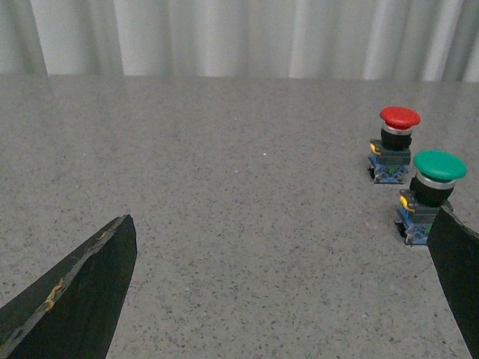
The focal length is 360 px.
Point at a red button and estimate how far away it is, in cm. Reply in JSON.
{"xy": [400, 117], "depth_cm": 35.1}
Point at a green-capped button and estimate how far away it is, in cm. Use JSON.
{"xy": [437, 165], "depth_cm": 27.7}
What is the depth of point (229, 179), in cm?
38.8
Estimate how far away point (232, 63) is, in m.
0.679
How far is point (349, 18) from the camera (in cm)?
64.3
